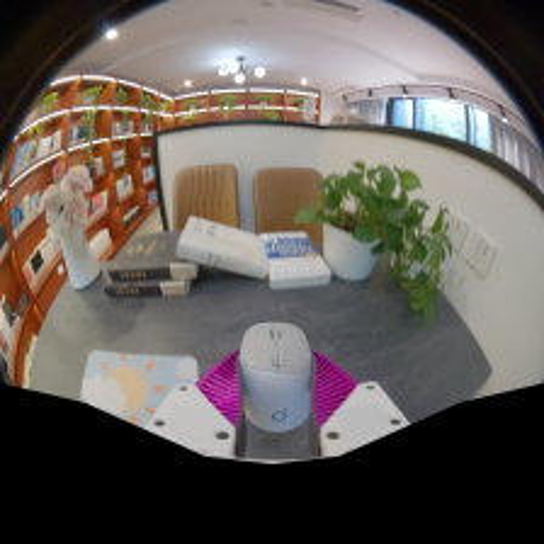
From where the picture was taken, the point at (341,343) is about 0.36 m away.
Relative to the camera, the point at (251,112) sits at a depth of 3.47 m.
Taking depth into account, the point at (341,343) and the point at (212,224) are 0.42 m apart.
